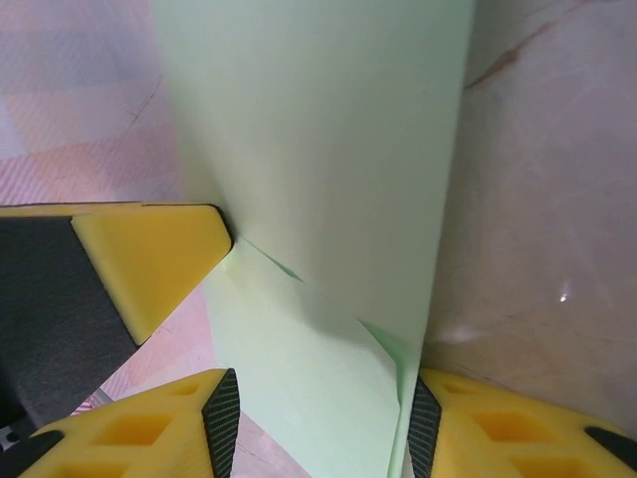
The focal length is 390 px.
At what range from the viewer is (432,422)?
0.071 meters

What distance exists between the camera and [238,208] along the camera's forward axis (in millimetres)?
115

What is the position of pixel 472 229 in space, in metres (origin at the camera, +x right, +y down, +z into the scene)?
(0.028, -0.002, 0.068)

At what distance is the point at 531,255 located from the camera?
6.3 cm

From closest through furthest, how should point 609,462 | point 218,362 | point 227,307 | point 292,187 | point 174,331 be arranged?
point 609,462 < point 292,187 < point 227,307 < point 218,362 < point 174,331

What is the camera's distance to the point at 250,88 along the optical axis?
9.2 cm

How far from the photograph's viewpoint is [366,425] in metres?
0.112

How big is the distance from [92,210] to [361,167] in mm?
71

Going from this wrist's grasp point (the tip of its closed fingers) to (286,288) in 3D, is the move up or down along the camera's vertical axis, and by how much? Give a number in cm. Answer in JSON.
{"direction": "up", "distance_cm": 2.1}

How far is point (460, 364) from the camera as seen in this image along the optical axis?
8.1cm

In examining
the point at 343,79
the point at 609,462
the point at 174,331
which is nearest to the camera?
the point at 609,462

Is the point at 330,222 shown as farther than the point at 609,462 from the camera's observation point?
Yes

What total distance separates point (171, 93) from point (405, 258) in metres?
0.087

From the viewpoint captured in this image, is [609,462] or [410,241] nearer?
[609,462]

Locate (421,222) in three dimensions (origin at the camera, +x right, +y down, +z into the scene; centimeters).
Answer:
(2.0, -0.3, 7.4)

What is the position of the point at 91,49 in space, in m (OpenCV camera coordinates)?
(-0.084, -0.072, 0.145)

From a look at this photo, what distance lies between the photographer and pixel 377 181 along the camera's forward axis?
0.253 feet

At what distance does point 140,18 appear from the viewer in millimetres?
115

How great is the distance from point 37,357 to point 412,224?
0.287 feet

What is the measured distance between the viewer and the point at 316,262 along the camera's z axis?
9.9cm

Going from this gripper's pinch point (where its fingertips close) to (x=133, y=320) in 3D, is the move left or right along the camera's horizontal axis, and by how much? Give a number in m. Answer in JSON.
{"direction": "left", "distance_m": 0.046}

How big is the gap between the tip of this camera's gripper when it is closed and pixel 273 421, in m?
0.078

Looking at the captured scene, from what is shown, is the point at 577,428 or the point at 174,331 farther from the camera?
the point at 174,331

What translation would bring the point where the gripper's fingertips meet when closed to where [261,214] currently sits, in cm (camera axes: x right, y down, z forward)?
(-1.6, -4.2, 1.6)

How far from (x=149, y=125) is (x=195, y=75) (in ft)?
0.129

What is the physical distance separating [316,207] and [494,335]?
46mm

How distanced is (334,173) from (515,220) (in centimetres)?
3.7
